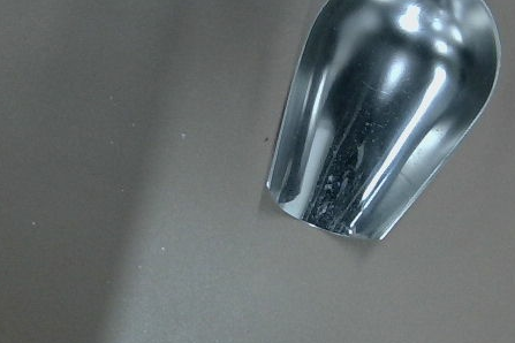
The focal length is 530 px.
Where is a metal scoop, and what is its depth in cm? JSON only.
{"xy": [395, 77], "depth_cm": 27.5}
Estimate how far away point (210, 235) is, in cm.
29.8
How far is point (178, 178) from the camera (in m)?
0.294
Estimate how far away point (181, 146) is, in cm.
29.3
